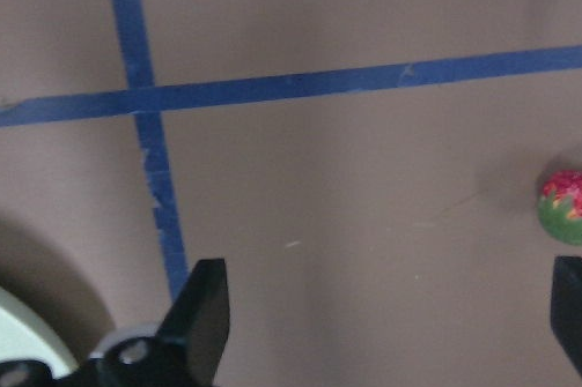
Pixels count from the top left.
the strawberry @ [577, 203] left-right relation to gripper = right
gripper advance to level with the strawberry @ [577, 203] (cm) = 6.5
